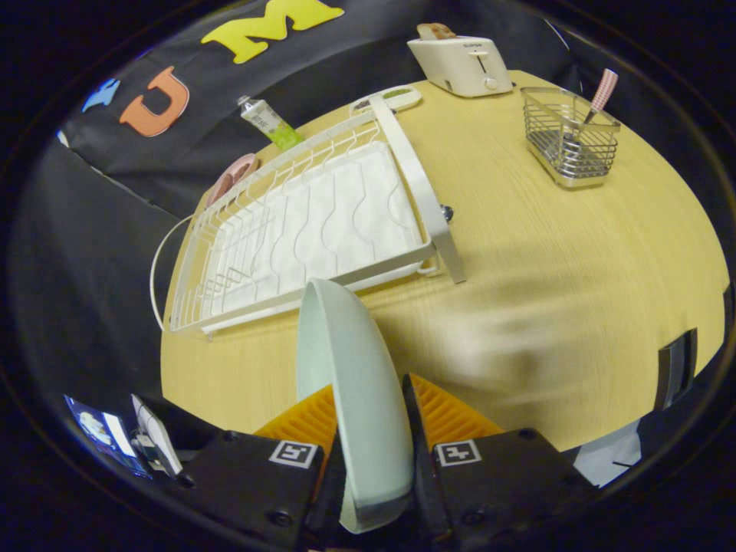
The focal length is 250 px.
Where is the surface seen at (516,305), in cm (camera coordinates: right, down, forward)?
(12.2, 2.7, 17.6)

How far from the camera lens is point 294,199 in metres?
0.36

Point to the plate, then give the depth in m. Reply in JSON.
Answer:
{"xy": [359, 383], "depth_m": 0.086}

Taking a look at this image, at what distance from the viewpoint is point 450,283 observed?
0.692 feet

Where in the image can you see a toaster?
[462,65]

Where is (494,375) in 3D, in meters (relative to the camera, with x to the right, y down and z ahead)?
(0.099, 0.089, 0.161)

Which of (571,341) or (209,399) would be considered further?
(209,399)

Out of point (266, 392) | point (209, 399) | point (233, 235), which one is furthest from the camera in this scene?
point (233, 235)

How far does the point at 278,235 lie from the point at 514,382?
346 mm

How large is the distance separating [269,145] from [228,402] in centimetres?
75.2

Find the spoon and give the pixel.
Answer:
(606,88)

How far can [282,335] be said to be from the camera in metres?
0.28

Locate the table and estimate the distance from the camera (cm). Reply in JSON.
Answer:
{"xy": [558, 253], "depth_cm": 17.5}

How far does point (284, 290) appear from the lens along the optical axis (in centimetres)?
28.8

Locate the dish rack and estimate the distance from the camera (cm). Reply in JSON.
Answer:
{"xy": [313, 222], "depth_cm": 31.3}

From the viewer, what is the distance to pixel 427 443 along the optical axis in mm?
70

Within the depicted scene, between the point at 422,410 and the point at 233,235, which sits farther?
the point at 233,235

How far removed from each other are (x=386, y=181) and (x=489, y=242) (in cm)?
15.8

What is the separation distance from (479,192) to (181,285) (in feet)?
1.49

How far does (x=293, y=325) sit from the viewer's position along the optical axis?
0.897 feet

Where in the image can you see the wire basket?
(571,138)

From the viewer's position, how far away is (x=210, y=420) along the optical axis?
0.28 m

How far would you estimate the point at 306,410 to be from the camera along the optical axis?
99 millimetres
